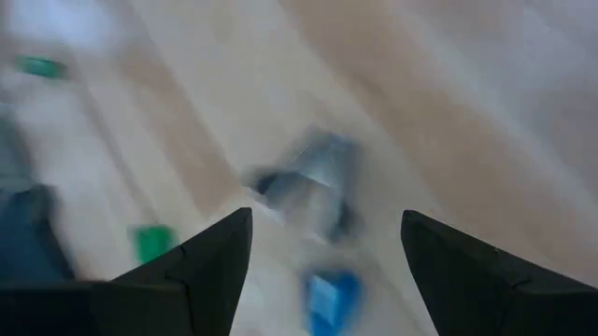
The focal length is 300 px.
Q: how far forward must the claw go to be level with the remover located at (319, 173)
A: The fingertips would draw even with the remover located at (319, 173) after a forward move of 1.9 in.
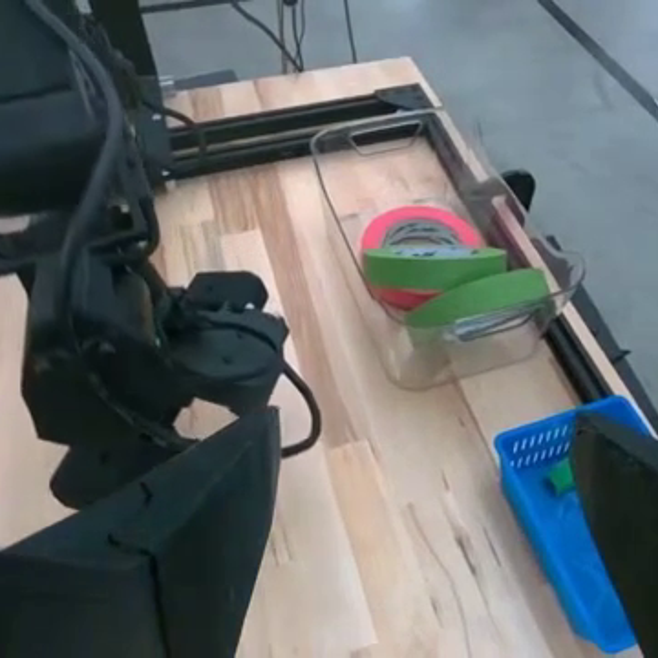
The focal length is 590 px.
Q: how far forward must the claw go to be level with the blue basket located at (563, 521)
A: The fingertips would draw even with the blue basket located at (563, 521) after a forward move of 10.8 in.
